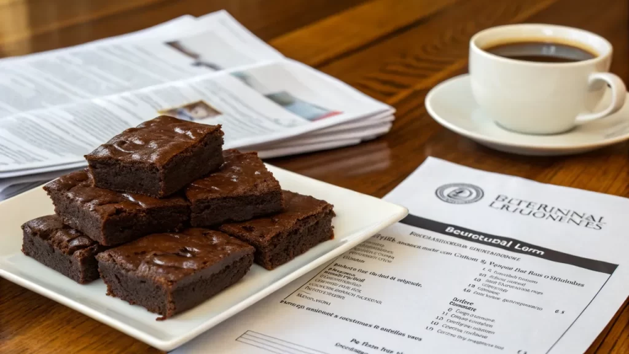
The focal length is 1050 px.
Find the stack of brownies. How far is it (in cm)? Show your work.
Location: (173, 217)
Edges: (22, 227), (332, 209)
Size in the image = sqrt((332 - 22)**2 + (227 - 209)**2) = 311 px
Physical size ~ 16.1 cm
Depth = focal length * physical size / size in the image = 1050 * 16.1 / 311 = 54.4 cm
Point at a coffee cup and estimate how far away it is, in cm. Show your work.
Location: (542, 77)
Edges: (469, 69), (624, 85)
Size in the image = sqrt((624 - 469)**2 + (85 - 69)**2) = 156 px
Physical size ~ 10.2 cm
Depth = focal length * physical size / size in the image = 1050 * 10.2 / 156 = 68.7 cm
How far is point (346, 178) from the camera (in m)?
0.669
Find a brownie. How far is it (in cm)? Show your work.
Location: (174, 268)
Edges: (102, 278), (252, 258)
Size in the image = sqrt((252 - 102)**2 + (278 - 258)**2) = 151 px
Physical size ~ 7.4 cm
Depth = focal length * physical size / size in the image = 1050 * 7.4 / 151 = 51.5 cm
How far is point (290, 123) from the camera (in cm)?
71.2
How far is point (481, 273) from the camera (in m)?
0.553
